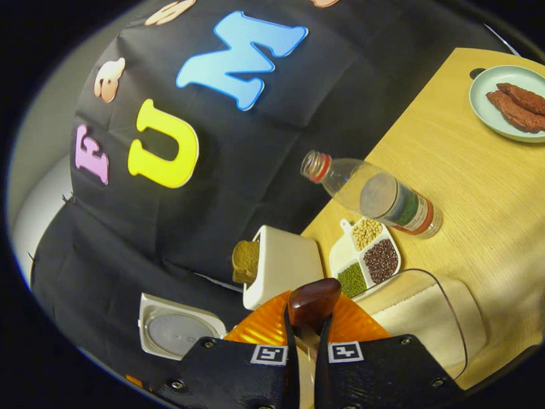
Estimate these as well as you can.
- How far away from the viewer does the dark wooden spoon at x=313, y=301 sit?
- 88mm
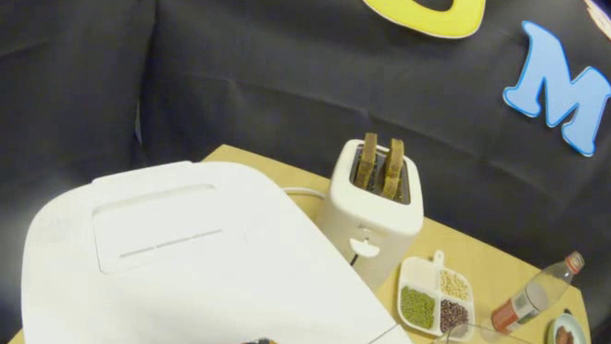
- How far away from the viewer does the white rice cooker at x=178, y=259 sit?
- 189mm
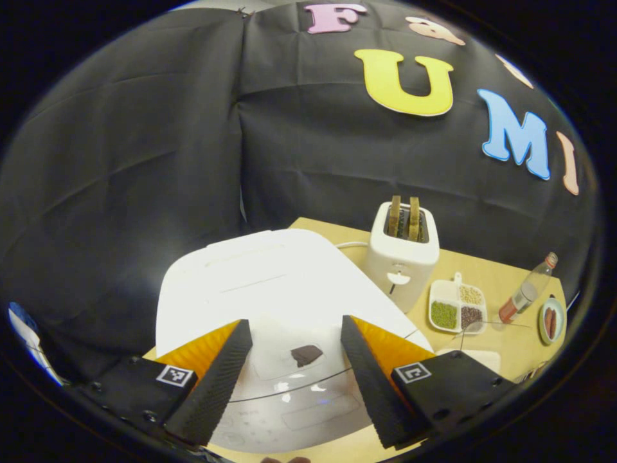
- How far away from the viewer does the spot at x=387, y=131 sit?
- 464mm
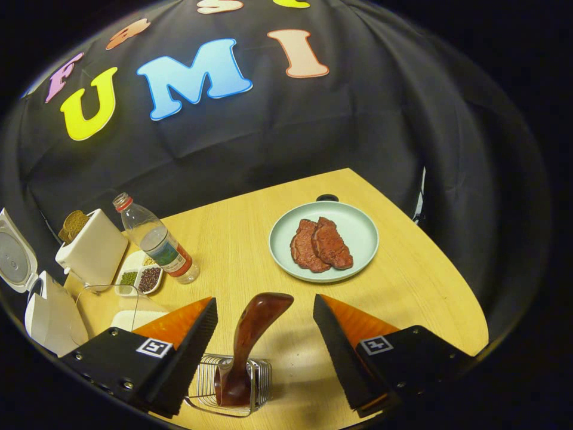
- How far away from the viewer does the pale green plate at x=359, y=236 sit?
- 342mm
